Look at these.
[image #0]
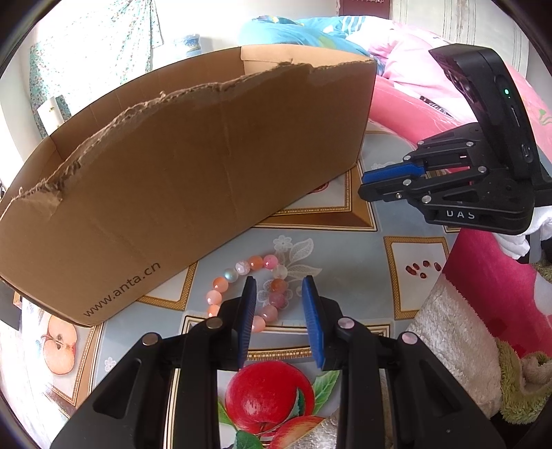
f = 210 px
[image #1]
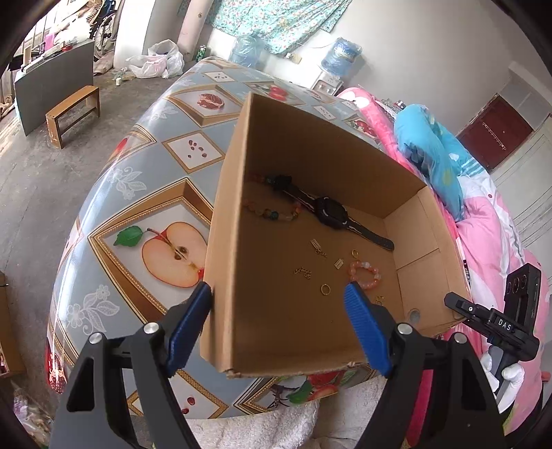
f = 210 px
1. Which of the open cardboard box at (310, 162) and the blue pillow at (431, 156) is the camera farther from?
the blue pillow
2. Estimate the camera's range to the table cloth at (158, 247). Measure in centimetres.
approx. 17.6 centimeters
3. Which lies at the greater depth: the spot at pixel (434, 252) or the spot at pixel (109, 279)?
the spot at pixel (434, 252)
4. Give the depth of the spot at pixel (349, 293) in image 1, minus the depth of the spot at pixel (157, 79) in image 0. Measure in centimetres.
-7.8 centimeters
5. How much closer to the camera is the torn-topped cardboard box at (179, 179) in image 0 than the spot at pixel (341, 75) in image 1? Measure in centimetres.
139.2 centimeters
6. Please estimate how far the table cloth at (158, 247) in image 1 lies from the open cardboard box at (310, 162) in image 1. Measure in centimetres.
approx. 19.4 centimeters
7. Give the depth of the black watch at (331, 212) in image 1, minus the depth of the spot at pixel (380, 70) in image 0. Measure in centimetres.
-12.7 centimeters
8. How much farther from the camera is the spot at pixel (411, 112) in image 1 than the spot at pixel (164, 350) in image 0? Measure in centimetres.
41.9 centimeters
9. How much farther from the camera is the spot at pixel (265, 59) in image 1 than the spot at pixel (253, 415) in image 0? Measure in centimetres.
141.8 centimeters
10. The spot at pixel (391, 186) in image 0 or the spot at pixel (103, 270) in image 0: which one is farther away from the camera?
the spot at pixel (391, 186) in image 0
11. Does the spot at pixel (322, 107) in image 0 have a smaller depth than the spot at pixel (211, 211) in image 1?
yes
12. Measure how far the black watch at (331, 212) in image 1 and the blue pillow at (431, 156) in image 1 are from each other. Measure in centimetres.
approx. 44.6 centimeters
